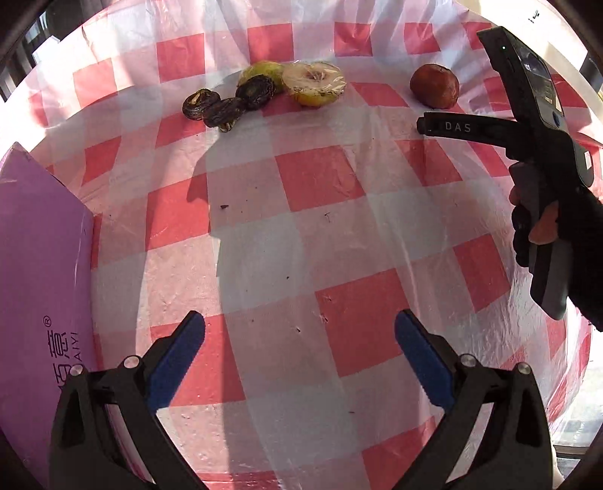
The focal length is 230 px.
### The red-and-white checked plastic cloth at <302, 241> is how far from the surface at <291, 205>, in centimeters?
The surface at <291, 205> and the red-and-white checked plastic cloth at <302, 241> are 2.8 centimetres apart.

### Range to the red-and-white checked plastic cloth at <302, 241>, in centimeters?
As far as I can tell, the red-and-white checked plastic cloth at <302, 241> is 15.1 centimetres from the camera.

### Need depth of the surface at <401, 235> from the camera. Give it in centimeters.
The estimated depth of the surface at <401, 235> from the camera is 15.4 centimetres.

